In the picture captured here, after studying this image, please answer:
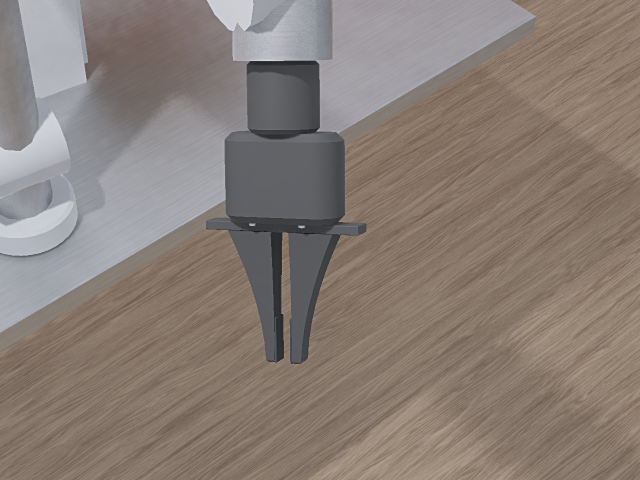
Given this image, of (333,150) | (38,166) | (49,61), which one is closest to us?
(333,150)

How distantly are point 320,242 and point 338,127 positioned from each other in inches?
28.09

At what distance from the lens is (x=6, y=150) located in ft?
4.354

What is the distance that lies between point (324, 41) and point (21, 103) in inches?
21.30

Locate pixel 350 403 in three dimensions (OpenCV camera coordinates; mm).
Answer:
(51, 274, 2254)

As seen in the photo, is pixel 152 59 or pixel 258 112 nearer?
pixel 258 112

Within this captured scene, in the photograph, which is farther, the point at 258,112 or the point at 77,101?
the point at 77,101

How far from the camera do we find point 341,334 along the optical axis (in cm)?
235.4

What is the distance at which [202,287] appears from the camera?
2.422 metres

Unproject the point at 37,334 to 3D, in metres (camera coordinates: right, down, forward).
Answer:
(-0.492, 0.164, 2.341)

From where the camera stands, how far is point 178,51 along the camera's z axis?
1646mm

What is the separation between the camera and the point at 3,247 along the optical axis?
1.401 meters

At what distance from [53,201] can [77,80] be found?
0.230m

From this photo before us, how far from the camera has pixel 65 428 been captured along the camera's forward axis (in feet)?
7.245

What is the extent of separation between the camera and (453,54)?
1652 mm

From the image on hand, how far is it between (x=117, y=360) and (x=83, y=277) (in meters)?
0.933

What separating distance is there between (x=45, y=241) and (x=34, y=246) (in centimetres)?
1.2

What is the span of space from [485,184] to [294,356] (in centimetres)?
178.0

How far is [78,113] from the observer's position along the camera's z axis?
61.63 inches

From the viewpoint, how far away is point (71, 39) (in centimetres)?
155.0

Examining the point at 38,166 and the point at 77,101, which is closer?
the point at 38,166

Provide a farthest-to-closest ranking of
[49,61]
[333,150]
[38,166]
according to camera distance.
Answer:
[49,61], [38,166], [333,150]

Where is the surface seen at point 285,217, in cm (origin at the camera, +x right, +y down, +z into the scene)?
(-2.2, -1.4, 85.4)
